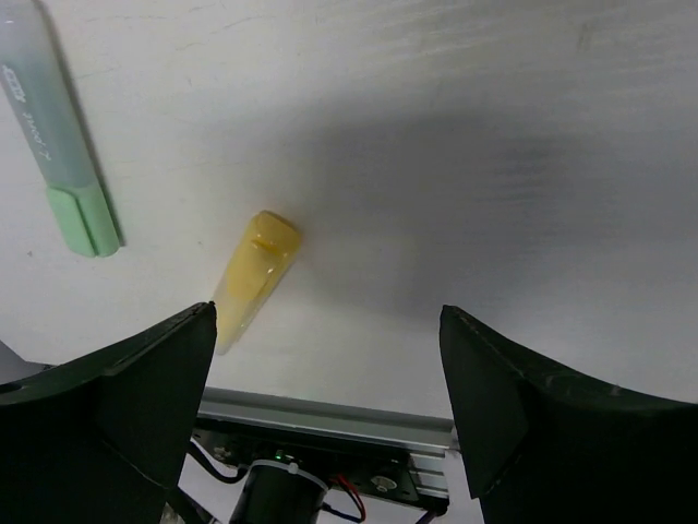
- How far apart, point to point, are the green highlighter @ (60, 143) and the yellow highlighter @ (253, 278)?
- Somewhere around 9.4 centimetres.
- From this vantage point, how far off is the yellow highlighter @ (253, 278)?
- It's 18.7 centimetres away.
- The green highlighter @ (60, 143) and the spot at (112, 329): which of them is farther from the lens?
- That would be the spot at (112, 329).
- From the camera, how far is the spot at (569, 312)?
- Depth: 17.0 centimetres.
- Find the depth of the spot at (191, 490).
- 54.7 centimetres, roughly.
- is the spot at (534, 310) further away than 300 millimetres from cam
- No.
